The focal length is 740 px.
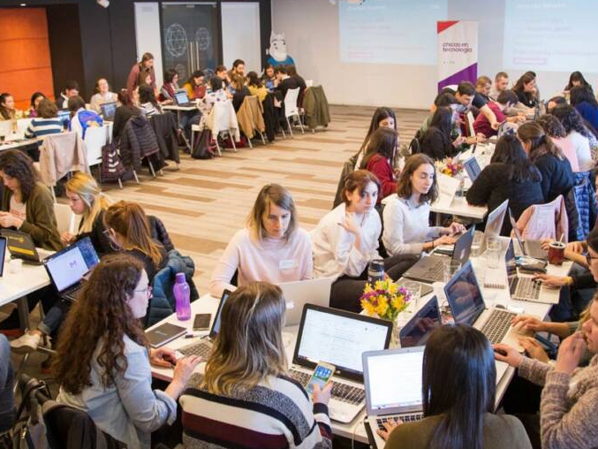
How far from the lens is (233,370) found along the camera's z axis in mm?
2410

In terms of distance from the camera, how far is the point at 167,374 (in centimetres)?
319

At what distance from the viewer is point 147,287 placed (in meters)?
2.93

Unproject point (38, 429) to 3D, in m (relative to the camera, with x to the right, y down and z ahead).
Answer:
(-0.91, 0.71, 2.50)

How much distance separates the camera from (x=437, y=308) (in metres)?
3.34

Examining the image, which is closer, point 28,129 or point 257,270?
point 257,270

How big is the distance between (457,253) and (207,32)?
13.0m

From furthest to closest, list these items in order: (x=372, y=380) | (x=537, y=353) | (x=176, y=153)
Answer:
(x=176, y=153), (x=537, y=353), (x=372, y=380)

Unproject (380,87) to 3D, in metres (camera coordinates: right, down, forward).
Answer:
(1.82, -3.09, 16.75)

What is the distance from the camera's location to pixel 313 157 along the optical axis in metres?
11.2

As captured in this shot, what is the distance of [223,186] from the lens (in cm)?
943

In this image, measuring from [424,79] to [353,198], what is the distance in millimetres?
12383

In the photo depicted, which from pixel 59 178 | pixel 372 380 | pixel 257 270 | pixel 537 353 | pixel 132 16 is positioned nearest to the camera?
pixel 372 380

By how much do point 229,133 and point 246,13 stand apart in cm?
645

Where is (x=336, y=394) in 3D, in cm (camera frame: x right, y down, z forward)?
(15, 69, 298)

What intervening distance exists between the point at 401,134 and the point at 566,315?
29.2 feet

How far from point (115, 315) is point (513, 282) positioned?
2380 millimetres

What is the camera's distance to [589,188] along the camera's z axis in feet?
20.2

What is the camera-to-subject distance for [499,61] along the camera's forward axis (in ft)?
49.8

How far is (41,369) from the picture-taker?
4557 mm

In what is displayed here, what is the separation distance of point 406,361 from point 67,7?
1180 cm

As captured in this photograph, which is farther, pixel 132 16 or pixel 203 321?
pixel 132 16
